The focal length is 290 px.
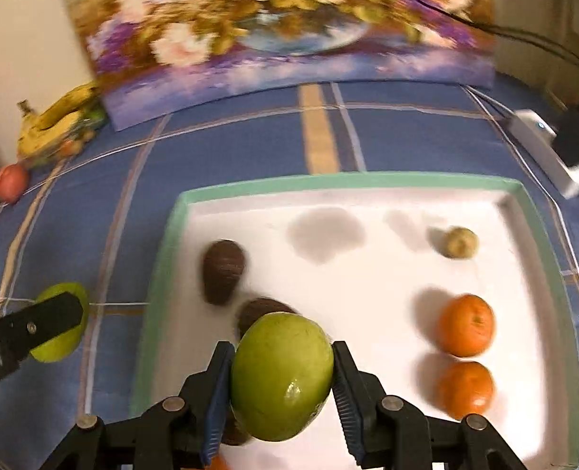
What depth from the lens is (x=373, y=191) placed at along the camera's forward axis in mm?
220

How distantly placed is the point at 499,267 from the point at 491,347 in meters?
0.065

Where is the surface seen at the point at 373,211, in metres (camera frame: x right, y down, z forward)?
(0.067, -0.019, 0.225)

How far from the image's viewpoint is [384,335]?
0.170m

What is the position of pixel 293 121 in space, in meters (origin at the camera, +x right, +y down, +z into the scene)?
(0.005, -0.124, 0.302)

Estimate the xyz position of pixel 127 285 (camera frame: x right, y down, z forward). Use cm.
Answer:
(-14.0, 4.0, 22.3)

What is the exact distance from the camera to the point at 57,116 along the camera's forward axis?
35.5 cm

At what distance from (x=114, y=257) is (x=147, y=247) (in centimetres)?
4.1

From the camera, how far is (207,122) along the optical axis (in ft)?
1.111

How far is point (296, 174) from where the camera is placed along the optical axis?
252mm

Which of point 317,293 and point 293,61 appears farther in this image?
point 293,61

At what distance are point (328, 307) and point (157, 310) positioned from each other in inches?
4.60

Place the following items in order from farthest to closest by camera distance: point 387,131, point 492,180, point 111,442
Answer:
point 387,131 > point 492,180 > point 111,442

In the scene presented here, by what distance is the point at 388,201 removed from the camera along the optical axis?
22.5 cm

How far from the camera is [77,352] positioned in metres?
0.192

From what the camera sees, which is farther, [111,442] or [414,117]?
[414,117]

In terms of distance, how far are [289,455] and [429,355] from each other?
10.7 centimetres

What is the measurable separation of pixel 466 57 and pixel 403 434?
1.486 ft

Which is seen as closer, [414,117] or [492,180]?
[492,180]

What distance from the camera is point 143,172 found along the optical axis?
0.303 metres

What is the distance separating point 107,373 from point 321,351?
0.621ft

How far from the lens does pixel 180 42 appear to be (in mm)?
310

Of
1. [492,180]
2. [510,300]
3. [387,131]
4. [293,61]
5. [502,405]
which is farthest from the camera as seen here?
[293,61]
